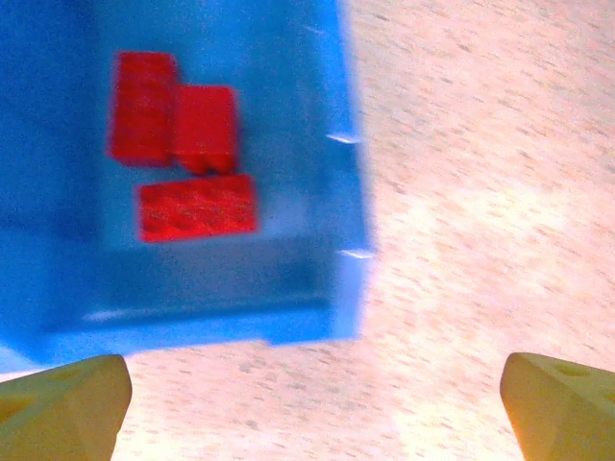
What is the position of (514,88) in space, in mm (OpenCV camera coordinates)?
(134, -95, 243)

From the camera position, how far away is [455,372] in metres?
0.22

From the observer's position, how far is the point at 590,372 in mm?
77

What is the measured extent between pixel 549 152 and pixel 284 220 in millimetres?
175

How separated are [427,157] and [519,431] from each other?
0.18 meters

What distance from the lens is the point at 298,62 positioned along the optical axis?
0.24m

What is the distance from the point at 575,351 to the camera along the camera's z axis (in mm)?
226

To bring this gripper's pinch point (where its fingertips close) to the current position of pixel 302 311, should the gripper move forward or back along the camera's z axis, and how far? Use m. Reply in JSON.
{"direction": "forward", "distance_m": 0.080}

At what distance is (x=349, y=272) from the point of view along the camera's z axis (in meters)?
0.12

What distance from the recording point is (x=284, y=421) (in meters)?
0.22

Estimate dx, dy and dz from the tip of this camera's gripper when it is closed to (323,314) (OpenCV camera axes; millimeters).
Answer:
(5, 2, 78)

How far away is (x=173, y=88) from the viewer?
0.726 ft

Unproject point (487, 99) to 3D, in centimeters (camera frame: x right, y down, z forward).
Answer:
(11.6, -8.7, 24.2)

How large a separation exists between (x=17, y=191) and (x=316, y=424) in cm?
19.0

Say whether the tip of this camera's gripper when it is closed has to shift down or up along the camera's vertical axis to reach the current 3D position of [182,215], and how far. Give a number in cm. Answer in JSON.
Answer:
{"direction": "up", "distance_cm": 4.5}

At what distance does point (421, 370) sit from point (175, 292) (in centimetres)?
15.2

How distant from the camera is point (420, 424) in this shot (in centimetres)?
21.8

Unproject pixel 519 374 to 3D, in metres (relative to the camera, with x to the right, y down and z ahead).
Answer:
(0.049, 0.032, 0.086)

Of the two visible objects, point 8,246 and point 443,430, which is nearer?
point 8,246

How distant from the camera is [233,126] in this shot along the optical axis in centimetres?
20.8

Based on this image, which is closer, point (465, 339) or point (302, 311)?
point (302, 311)

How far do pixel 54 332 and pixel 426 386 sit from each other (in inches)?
7.84

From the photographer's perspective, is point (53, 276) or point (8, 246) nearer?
point (8, 246)

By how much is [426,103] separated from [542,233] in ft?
0.36

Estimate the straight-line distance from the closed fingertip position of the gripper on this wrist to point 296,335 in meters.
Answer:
0.08

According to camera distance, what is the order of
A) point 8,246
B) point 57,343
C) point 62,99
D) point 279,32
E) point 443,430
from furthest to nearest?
point 279,32, point 443,430, point 62,99, point 57,343, point 8,246

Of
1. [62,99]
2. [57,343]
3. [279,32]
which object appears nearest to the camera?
[57,343]
